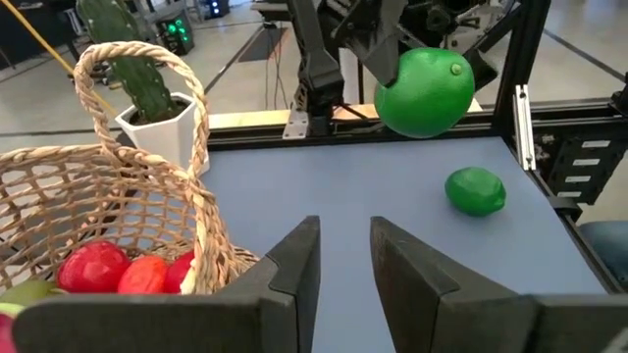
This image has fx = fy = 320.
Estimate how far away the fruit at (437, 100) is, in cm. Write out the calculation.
True size ≈ 5.3 cm
Edges: (398, 70), (459, 118)
Apparent size = √((459 − 398)² + (118 − 70)²) = 78 px
Distance from the camera = focal length × true size ÷ apparent size = 320 × 5.3 ÷ 78 = 21.7 cm
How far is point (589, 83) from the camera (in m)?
2.477
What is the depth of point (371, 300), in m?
0.384
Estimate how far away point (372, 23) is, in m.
0.246
